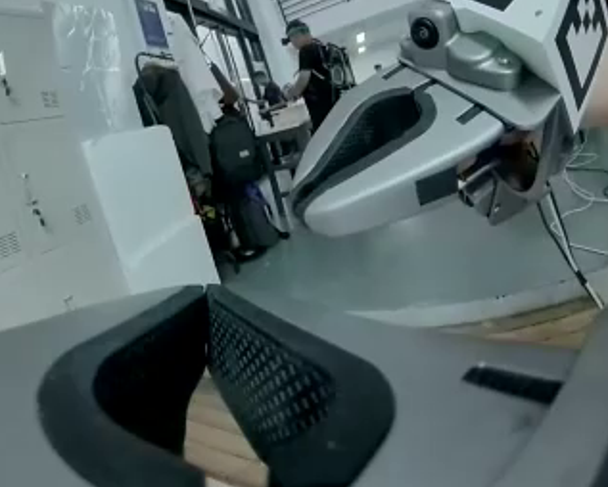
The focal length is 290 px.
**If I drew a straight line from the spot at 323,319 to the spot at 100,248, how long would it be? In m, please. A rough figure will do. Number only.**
1.16

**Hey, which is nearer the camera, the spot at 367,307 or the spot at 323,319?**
spot at 323,319

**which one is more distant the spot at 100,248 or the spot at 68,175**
spot at 100,248

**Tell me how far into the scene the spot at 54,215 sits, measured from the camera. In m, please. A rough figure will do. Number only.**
0.76

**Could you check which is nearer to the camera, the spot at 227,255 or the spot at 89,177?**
spot at 89,177

